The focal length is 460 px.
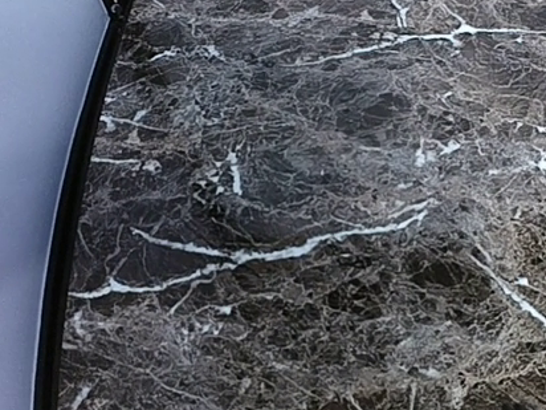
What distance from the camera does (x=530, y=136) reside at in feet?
1.155

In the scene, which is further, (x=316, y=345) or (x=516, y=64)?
(x=516, y=64)

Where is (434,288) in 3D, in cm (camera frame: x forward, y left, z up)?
(30.8, -11.5, -6.0)

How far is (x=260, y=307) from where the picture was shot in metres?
0.315

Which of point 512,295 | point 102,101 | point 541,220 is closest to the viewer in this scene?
point 512,295

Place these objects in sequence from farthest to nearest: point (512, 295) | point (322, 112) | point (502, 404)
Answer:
point (322, 112)
point (512, 295)
point (502, 404)

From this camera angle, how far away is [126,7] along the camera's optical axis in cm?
46.4

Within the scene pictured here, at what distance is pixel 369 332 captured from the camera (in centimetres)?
30.1

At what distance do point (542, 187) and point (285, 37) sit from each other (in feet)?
0.890

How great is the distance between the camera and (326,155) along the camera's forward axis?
0.359m

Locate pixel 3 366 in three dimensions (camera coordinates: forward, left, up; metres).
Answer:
(0.297, 0.211, -0.125)

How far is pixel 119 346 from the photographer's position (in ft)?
1.018

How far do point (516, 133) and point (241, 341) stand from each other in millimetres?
286

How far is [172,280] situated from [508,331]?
248 mm

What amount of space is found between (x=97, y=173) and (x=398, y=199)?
250 millimetres

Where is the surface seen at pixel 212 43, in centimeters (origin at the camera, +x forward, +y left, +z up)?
(42.0, 6.0, 15.6)

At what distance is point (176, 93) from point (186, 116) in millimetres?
29

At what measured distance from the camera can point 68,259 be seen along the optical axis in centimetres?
34.2

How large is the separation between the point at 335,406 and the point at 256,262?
0.117 metres

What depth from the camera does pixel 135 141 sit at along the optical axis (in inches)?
14.99

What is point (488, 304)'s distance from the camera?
29.9cm

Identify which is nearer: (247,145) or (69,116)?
(247,145)

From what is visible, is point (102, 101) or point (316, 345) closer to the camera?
point (316, 345)
